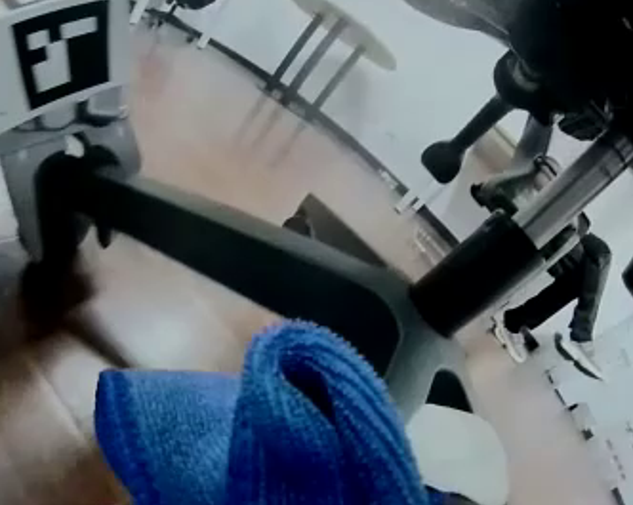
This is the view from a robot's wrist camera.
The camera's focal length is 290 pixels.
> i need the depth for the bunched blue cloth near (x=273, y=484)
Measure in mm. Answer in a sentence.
The bunched blue cloth near (x=273, y=484) sits about 52 mm away.
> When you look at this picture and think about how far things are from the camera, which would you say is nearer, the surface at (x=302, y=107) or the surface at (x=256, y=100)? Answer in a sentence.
The surface at (x=256, y=100) is nearer the lens.
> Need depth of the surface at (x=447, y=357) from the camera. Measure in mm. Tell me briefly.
Roughly 185 mm.
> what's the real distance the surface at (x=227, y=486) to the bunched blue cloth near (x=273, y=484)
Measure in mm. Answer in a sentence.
That's roughly 12 mm.
